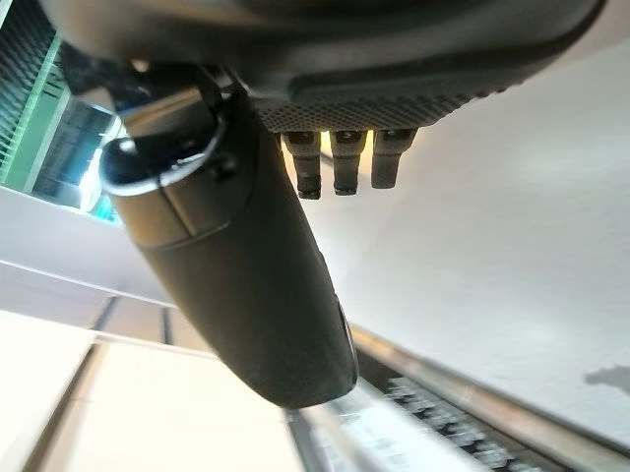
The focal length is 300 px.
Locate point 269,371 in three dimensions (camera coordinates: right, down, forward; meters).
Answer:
(-0.013, 0.035, 0.085)

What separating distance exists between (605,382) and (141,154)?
0.727 feet

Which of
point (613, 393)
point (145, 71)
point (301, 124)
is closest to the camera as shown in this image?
point (145, 71)

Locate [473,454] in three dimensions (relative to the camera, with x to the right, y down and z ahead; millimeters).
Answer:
(93, 121, 174)

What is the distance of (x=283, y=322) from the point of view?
7.5 centimetres

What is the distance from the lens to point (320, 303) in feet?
0.271

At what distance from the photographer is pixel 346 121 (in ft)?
0.240

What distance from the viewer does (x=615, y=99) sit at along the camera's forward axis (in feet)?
0.665

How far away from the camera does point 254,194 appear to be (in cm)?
5.9

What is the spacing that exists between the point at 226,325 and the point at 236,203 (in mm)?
32

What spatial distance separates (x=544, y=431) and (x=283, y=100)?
0.203 meters

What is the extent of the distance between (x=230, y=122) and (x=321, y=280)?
0.047m

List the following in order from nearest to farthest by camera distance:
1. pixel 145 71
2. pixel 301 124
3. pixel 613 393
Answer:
pixel 145 71 → pixel 301 124 → pixel 613 393

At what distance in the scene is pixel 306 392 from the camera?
0.094 metres

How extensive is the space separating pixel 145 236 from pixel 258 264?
0.024 meters

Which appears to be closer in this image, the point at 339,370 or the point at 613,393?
the point at 339,370

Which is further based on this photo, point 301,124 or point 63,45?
point 301,124

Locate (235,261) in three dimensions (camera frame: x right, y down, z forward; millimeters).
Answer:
(-17, 3, 63)

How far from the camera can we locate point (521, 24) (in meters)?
0.045

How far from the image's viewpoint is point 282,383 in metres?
0.089

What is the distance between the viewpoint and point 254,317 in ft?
0.235

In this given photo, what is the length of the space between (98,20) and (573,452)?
0.226 m

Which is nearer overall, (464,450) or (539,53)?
(539,53)
